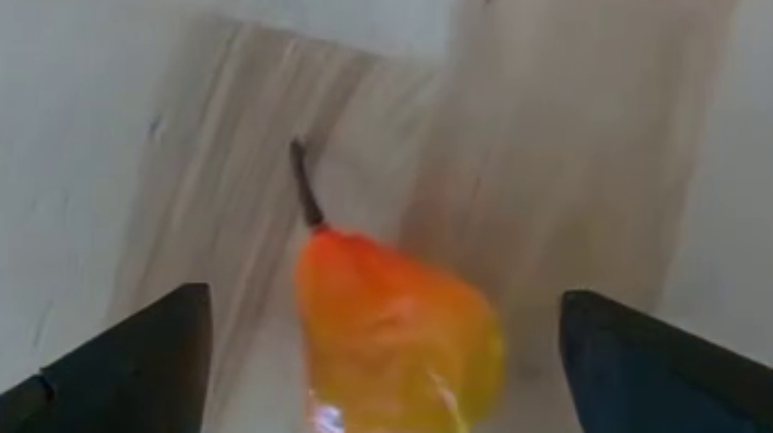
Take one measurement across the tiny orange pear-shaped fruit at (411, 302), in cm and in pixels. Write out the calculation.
Physical span ≈ 2.6 cm
Edge pixels: (299, 314), (481, 296)
Span in pixels = √((481 - 299)² + (314 - 296)²) = 183 px
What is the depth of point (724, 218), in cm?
11.4
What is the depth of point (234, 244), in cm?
11.5
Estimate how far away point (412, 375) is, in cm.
9.1
